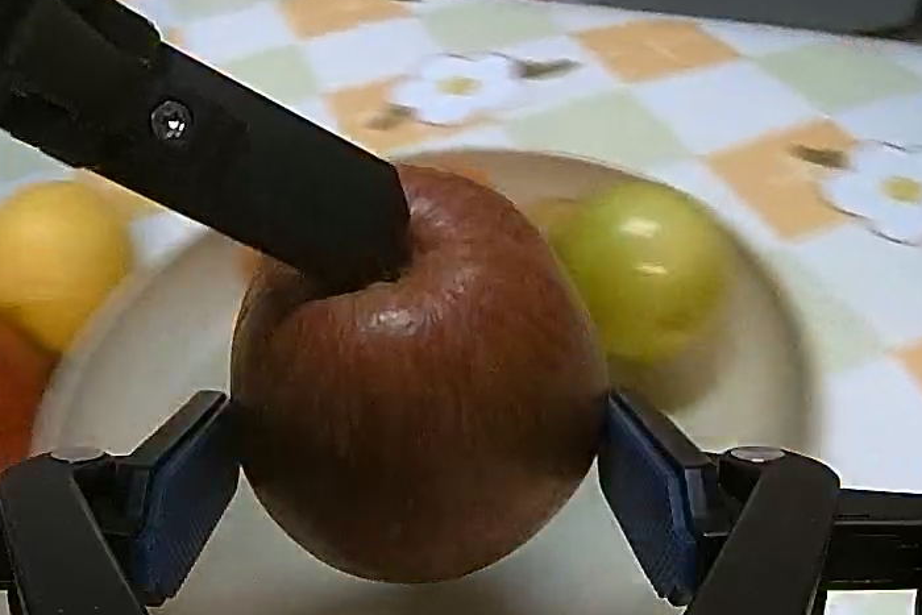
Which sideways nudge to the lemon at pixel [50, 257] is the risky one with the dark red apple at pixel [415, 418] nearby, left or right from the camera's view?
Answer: Right.
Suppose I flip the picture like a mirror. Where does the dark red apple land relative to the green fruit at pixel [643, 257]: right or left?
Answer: Right.
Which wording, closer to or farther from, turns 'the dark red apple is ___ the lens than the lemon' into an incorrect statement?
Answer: Farther from.
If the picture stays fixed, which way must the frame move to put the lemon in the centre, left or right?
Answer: Left.
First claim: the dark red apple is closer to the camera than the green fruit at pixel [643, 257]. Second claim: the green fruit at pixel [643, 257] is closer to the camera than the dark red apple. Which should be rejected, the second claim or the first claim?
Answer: The second claim.
